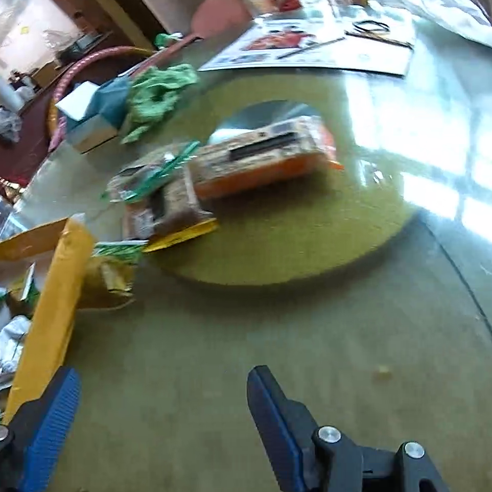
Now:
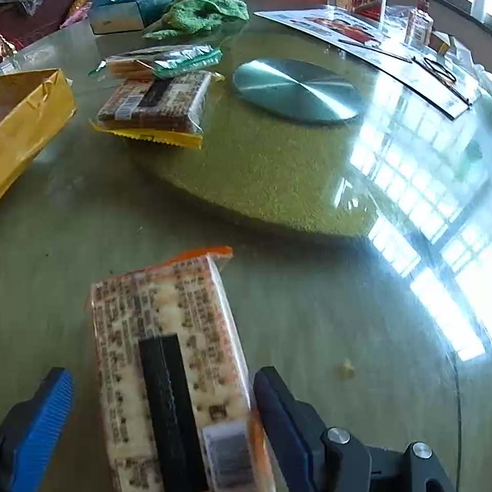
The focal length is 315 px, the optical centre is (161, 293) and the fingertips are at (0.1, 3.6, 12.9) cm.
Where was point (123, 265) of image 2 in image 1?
[187, 360]
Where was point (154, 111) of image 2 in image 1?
[166, 218]
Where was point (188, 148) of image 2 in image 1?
[207, 233]
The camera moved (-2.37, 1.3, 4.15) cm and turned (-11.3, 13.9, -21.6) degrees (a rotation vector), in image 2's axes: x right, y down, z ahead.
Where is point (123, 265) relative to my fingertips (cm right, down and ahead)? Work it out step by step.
In image 1: (187, 360)
Lens distortion: small
With the camera's turn undone = (187, 360) rotated by (11.3, -13.9, 21.6) degrees = (97, 289)
Shift in x = 97 - 123 = -26 px
Pixels from centre = 97 - 161 = -64 px
Depth = (focal length * move right - pixels from centre * move ahead) / shift = (315 * (-2.37) - (-64) * 4.15) / (-26) = (-746.55 - (-265.6)) / (-26) = -480.95 / (-26) = 18.5 cm
Right of the camera = (x - centre x) * depth / focal length = (123 - 161) * 18.5 / 315 = -2.2 cm
Down from the camera = (y - centre y) * depth / focal length = (265 - 293) * 18.5 / 315 = -1.6 cm
Offset = (right, down, depth) - fingertips = (-2.2, -1.6, 18.5) - (0.1, 3.6, 12.9) = (-2.3, -5.2, 5.6) cm
Between the fingers? no
